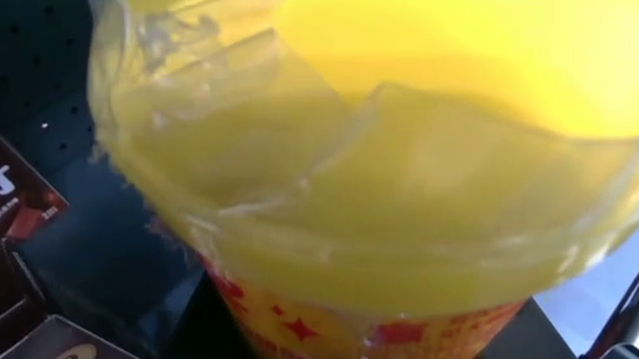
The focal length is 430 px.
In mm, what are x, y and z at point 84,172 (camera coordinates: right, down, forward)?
(-190, -6, 342)

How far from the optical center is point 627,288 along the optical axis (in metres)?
0.45

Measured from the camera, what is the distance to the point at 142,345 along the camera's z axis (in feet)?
0.71

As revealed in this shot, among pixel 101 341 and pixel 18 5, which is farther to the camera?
pixel 18 5

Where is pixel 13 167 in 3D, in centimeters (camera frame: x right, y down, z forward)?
(-19.6, -0.8, 27.0)

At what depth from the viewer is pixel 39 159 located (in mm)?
322

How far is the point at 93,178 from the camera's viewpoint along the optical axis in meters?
0.34

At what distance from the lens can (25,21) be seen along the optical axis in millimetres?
272

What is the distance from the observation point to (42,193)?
295 mm

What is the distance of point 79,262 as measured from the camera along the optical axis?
0.30 m

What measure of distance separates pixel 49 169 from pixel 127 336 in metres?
0.19

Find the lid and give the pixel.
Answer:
(418, 108)

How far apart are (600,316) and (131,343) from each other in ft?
1.48

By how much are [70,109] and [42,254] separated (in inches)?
4.37

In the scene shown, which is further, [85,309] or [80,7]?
[80,7]

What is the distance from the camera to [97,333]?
160mm

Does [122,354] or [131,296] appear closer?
[122,354]

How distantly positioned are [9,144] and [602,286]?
0.54 m
